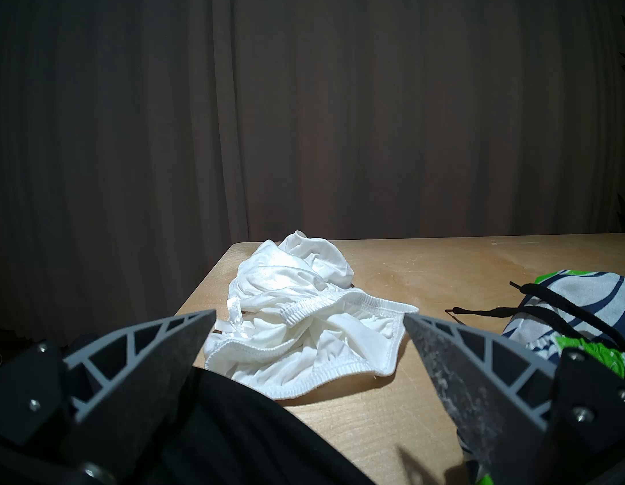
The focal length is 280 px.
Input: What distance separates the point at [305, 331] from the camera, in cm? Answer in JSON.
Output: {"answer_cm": 23.0}
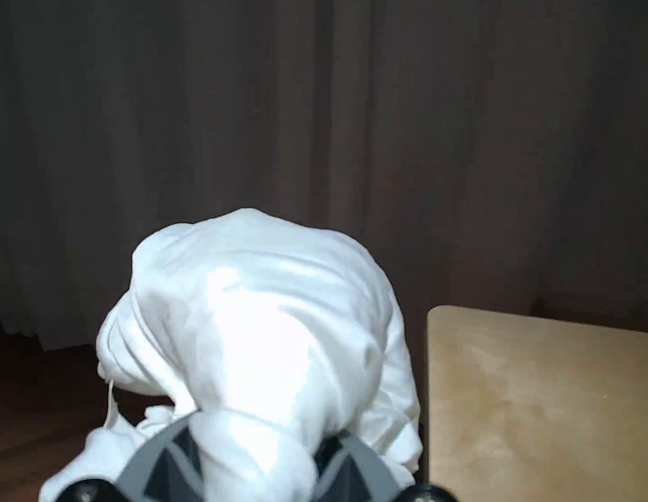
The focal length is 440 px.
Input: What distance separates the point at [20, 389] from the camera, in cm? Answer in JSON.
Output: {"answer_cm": 113.3}
